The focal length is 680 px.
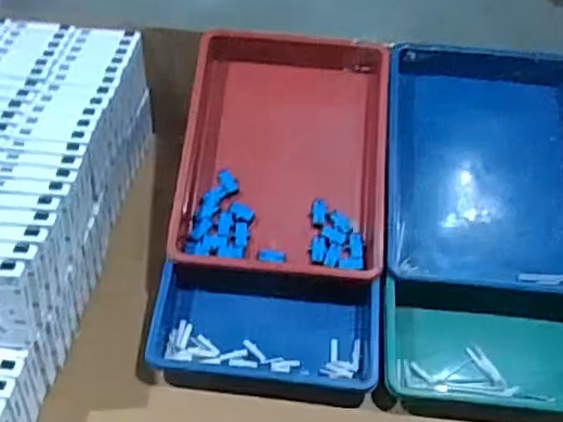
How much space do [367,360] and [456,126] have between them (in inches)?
12.74

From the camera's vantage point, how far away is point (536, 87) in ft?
2.79

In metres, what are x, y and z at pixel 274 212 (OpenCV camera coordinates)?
(-0.009, 0.002, 0.836)

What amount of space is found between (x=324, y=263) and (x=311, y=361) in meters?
0.11

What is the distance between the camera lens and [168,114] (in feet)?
3.08

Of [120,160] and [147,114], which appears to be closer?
[120,160]

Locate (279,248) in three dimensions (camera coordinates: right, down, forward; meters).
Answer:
(-0.002, 0.045, 0.816)

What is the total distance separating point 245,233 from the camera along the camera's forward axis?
781 millimetres

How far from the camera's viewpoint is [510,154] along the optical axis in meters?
0.84

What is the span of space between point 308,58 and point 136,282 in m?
0.35

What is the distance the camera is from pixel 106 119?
772 mm

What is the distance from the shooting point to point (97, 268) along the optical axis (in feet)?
2.58

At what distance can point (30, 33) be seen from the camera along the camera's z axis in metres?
0.87

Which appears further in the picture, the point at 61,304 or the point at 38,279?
the point at 61,304

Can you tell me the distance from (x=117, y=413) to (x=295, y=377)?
18.8cm

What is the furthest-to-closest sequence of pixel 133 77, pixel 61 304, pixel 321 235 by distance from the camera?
pixel 133 77
pixel 321 235
pixel 61 304

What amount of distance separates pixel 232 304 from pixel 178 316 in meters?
0.06

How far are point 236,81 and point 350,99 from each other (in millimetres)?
144

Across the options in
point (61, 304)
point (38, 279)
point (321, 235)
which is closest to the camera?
point (38, 279)

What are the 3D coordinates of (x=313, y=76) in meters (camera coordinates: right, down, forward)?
(0.040, -0.170, 0.860)

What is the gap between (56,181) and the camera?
0.67 metres

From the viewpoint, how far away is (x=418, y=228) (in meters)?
0.81

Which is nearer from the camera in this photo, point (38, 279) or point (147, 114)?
point (38, 279)
